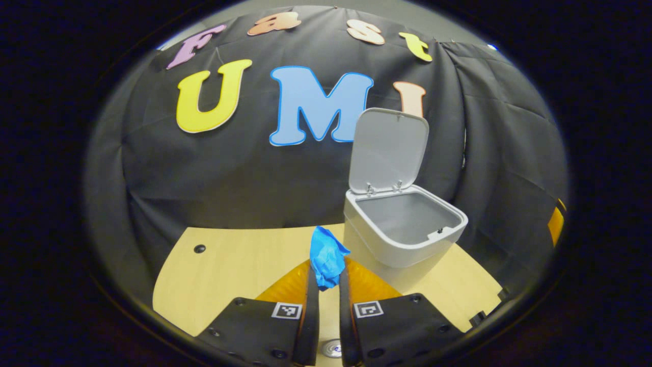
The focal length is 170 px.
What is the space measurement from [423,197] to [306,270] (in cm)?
35.6

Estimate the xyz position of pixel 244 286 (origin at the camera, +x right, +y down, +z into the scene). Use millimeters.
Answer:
(-259, 349, 368)

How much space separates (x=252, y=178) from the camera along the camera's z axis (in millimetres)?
569

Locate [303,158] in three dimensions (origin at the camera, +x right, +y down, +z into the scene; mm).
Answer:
(-91, -120, 578)

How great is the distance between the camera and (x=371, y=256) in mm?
253

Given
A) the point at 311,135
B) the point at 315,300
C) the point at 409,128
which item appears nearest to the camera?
the point at 315,300

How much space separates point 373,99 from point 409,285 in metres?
0.71

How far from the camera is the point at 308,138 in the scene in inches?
21.59

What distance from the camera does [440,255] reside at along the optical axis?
0.845 ft

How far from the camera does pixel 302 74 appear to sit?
0.43 m

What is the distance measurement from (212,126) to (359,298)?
65.0cm

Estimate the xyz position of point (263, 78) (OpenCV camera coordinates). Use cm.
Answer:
(-22.1, -41.7, 40.4)

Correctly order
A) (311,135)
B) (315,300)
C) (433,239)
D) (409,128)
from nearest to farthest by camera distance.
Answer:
(315,300), (433,239), (409,128), (311,135)

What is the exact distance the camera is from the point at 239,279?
1.278 feet

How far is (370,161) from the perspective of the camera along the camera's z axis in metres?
0.33

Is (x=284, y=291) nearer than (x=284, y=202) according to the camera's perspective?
Yes

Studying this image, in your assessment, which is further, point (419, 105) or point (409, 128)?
point (419, 105)

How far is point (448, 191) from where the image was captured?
30.66 inches

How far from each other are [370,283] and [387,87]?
72.1 centimetres

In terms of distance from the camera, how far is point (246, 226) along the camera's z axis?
66.9cm

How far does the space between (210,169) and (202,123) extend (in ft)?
0.67

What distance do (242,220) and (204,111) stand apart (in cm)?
54.5

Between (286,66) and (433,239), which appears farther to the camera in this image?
(286,66)
